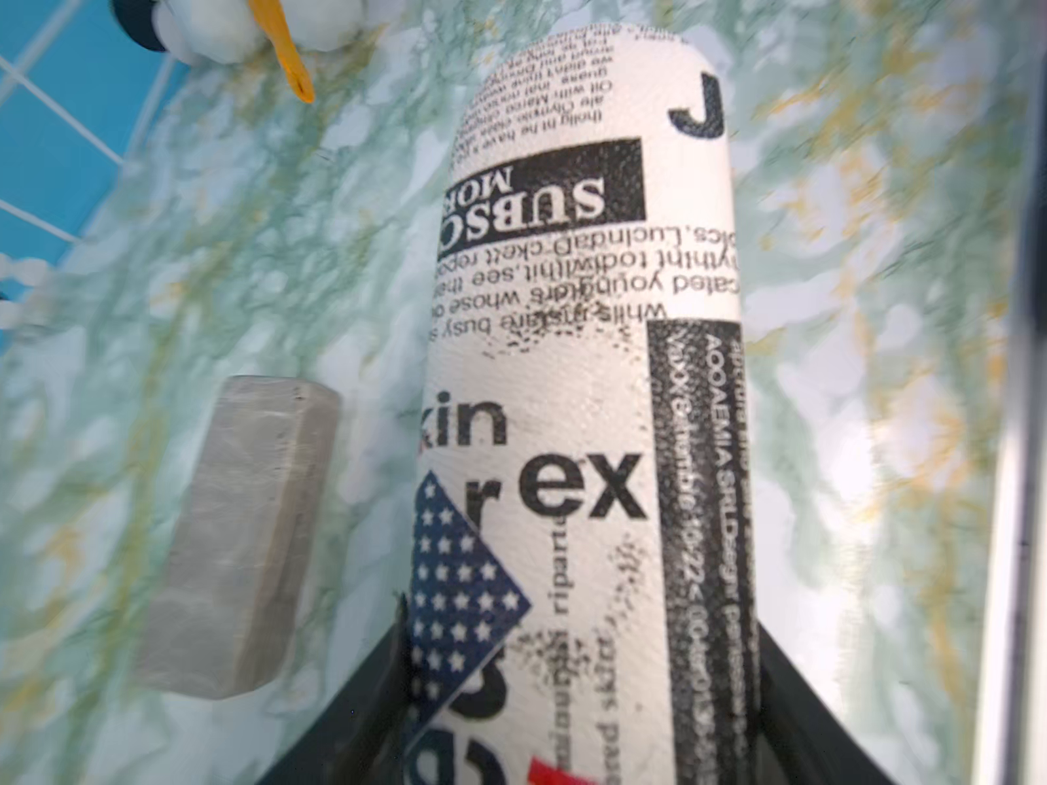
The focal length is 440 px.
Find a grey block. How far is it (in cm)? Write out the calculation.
Position in the image: (217, 628)
Opposite edges: (178, 522), (309, 554)
Size in the image = √((309 - 178)² + (554 - 522)²) = 135 px
Actual size ≈ 7.7 cm
Distance from the camera = focal length × actual size / size in the image = 440 × 7.7 / 135 = 25.1 cm
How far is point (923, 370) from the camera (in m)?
0.246
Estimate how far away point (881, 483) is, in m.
0.232
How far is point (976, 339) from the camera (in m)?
0.246
